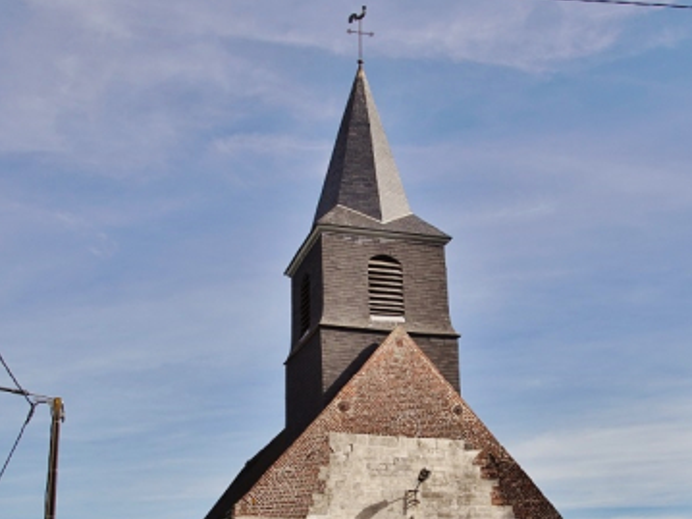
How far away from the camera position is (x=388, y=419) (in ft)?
70.5

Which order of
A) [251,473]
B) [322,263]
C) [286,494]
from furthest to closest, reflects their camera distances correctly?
1. [251,473]
2. [322,263]
3. [286,494]

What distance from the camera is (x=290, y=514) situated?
1992cm

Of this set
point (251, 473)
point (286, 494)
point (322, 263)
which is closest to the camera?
point (286, 494)

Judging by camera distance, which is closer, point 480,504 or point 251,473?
point 480,504

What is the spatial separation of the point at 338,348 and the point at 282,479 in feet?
14.8

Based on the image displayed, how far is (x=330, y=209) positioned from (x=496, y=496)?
917 cm

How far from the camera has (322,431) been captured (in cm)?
2097

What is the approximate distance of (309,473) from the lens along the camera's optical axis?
67.1 ft

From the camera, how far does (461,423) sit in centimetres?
2201

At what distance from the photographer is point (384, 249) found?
25306 mm

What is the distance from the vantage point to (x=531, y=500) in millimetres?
21468

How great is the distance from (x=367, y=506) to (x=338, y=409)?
216 cm

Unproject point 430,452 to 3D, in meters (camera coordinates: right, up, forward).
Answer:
(1.85, -4.21, 21.42)

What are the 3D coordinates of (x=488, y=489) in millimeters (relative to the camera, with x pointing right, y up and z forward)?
(3120, -5020, 21373)

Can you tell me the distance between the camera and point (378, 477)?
2085 centimetres

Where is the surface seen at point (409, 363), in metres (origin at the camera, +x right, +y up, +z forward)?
(1.46, -2.39, 22.66)

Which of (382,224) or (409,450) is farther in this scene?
(382,224)

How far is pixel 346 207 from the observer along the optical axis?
26256mm

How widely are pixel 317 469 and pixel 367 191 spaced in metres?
8.96

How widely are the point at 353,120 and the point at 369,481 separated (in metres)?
12.2

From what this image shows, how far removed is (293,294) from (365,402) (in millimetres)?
7166

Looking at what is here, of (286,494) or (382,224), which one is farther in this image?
(382,224)
